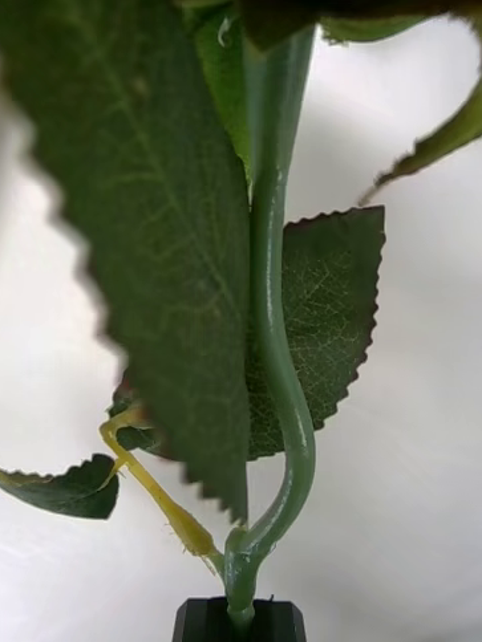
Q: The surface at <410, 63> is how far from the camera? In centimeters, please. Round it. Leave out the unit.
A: 17
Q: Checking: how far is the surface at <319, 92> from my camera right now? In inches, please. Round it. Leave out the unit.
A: 7
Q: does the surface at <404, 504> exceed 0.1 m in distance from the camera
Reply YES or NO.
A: YES
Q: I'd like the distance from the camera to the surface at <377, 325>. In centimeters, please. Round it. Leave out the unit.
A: 18
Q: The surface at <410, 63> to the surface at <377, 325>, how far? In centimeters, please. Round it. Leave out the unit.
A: 8
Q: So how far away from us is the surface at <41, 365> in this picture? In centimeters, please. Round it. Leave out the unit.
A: 19
